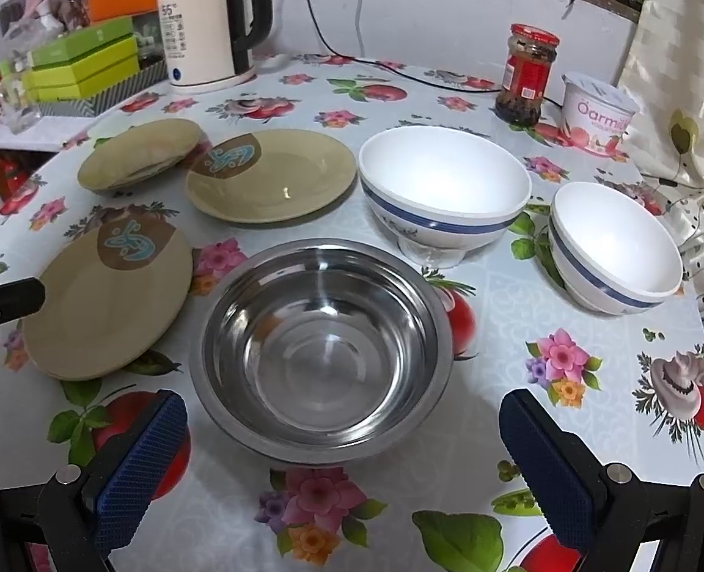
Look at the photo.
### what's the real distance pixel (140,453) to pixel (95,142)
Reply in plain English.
Between pixel (140,453) and pixel (95,142), the distance is 0.507 m.

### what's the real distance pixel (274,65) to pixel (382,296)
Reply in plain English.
Between pixel (274,65) and pixel (382,296), the distance is 0.554 m.

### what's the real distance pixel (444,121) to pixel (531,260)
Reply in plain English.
Between pixel (444,121) and pixel (531,260), the distance is 0.240 m.

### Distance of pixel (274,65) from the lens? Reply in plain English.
The estimated depth of pixel (274,65) from the camera is 0.571 m.

